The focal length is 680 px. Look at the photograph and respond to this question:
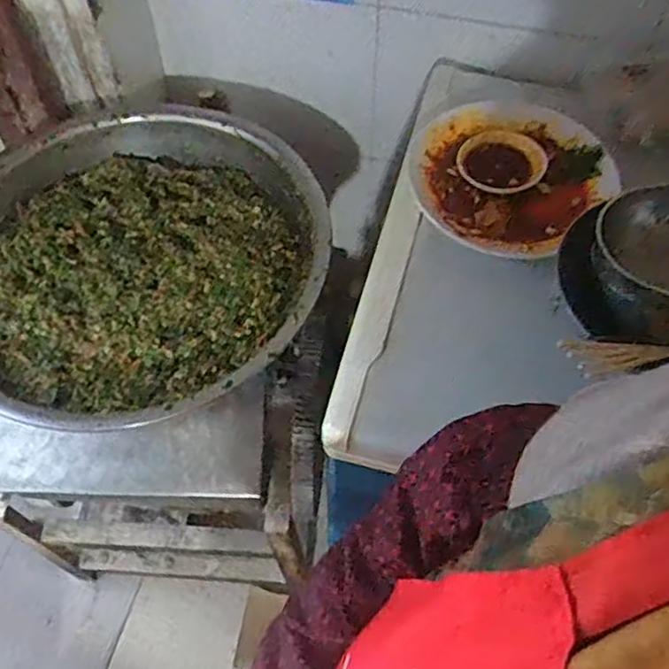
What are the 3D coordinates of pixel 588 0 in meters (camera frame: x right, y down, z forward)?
(0.254, -0.335, 0.685)

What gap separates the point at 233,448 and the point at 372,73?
591 millimetres

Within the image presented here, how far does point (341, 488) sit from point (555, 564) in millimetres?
429

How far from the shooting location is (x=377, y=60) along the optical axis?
965mm

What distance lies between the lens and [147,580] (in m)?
1.262

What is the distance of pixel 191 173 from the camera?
0.825 metres

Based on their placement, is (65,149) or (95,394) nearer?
(95,394)

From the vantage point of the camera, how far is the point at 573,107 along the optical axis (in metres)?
0.717

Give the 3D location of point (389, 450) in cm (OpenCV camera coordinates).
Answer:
(4.8, 10.2, 59.7)

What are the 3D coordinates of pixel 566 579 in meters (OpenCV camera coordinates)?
(0.084, 0.088, 0.246)

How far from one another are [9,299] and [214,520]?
49.4 centimetres

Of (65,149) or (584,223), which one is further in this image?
(65,149)

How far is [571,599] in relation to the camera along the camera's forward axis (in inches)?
9.53

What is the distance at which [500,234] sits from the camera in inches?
25.87

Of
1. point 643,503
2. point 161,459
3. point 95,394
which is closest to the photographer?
point 643,503

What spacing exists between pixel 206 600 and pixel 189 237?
773 millimetres

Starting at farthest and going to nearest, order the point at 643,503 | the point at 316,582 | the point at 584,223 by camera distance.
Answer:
1. the point at 584,223
2. the point at 316,582
3. the point at 643,503

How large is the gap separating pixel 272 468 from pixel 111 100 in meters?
0.538

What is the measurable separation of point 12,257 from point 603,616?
73.9 centimetres

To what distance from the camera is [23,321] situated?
2.450 feet

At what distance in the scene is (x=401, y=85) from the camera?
1.016m

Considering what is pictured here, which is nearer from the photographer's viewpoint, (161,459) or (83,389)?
(83,389)

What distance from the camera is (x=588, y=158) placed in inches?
26.61
